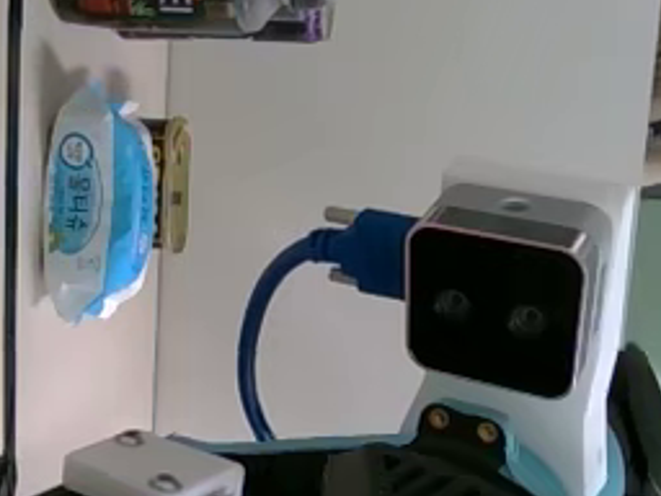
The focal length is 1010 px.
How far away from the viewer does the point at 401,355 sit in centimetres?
86.1

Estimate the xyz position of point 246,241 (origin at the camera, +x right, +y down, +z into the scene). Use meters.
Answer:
(-0.073, -0.004, 0.871)

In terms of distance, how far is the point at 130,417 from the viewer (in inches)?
32.32

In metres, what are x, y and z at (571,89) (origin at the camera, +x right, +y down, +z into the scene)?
(0.187, -0.122, 0.832)

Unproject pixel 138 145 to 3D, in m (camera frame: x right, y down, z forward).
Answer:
(-0.124, -0.065, 0.651)

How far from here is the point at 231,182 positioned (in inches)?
34.25

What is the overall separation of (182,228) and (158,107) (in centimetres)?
11.9

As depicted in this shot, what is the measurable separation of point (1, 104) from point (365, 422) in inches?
17.23

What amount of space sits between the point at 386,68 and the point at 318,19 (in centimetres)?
18.1

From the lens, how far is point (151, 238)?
0.673 m

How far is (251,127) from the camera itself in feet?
2.838

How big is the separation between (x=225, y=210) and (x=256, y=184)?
0.035 m

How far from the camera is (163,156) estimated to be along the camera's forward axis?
743mm

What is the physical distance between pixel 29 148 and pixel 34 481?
0.698ft

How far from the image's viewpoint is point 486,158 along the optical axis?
84.2 cm

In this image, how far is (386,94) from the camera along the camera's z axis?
33.45 inches

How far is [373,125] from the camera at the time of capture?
852mm
